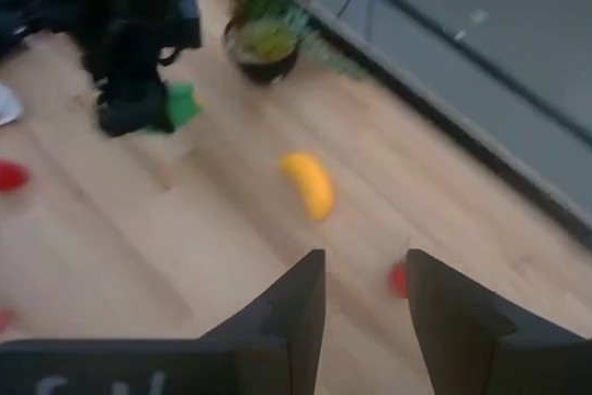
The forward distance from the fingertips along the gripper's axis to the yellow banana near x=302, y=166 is 32.4 cm.
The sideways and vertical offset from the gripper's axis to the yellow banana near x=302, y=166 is 5.4 cm to the left and 5.9 cm down.
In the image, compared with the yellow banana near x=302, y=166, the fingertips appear lower.
